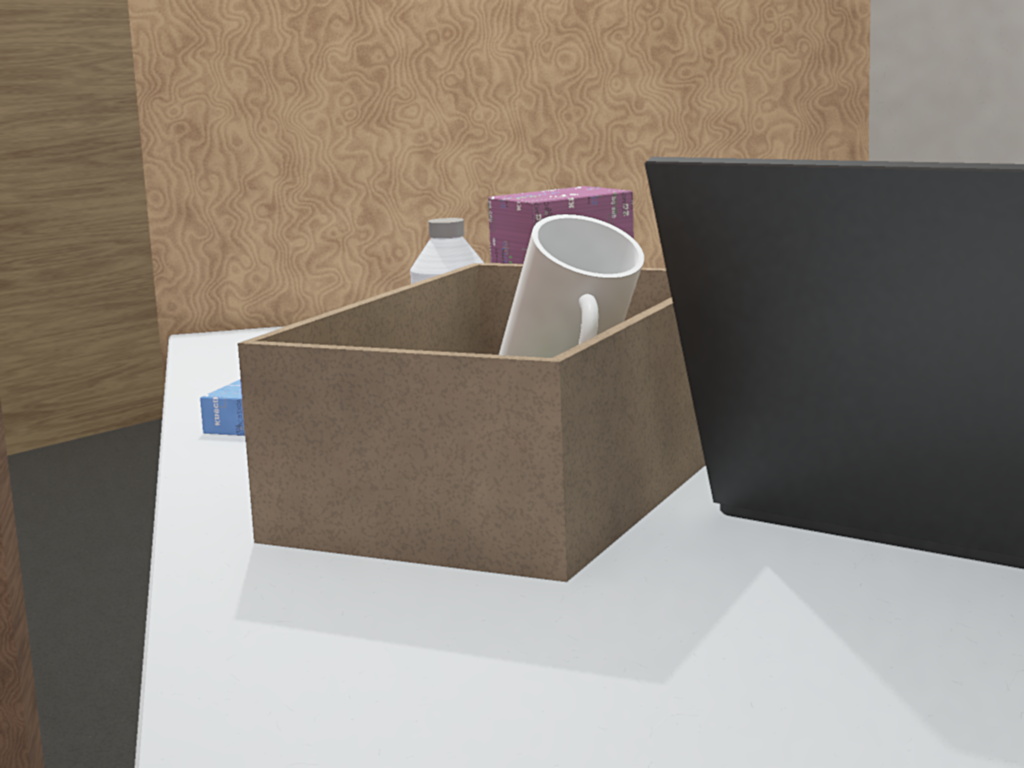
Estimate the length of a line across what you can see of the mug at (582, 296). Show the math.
Physical size: about 7.0 cm
Opposite edges: (520, 279), (627, 308)
Size in pixels = sqrt((627 - 520)^2 + (308 - 279)^2) = 111 px
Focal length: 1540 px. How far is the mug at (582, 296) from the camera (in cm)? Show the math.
Distance from the camera = focal length * physical size / size in pixels = 1540 * 7.0 / 111 = 97.1 cm
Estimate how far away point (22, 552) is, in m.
3.752
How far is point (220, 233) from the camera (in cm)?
155.5
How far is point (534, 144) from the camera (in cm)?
159.9
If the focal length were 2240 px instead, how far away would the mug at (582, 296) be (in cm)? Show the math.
Distance from the camera = focal length * physical size / size in pixels = 2240 * 7.0 / 111 = 141.3 cm
